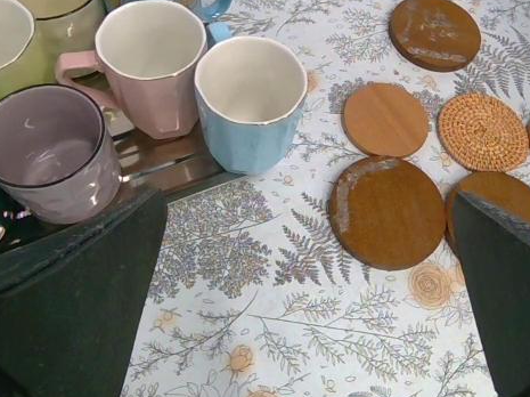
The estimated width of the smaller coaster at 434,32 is 4.3 inches.
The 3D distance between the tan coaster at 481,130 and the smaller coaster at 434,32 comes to 5.2 inches.
